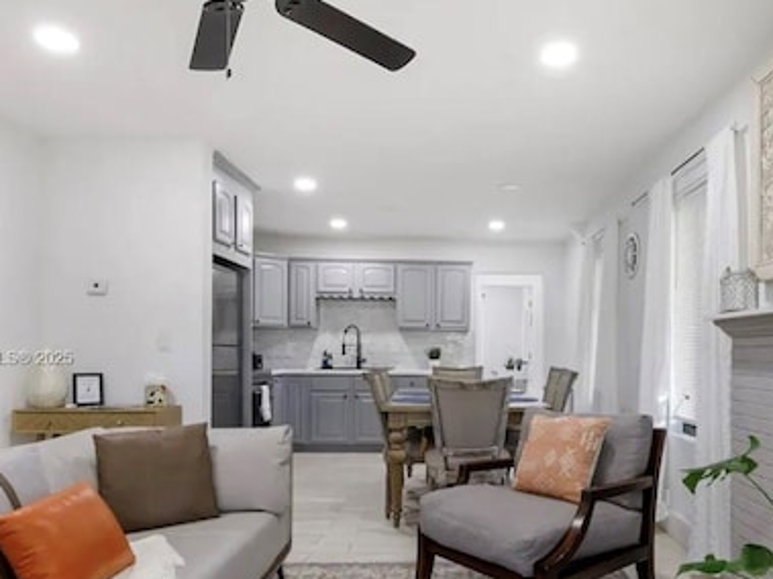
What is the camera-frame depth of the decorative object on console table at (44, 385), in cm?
383.2
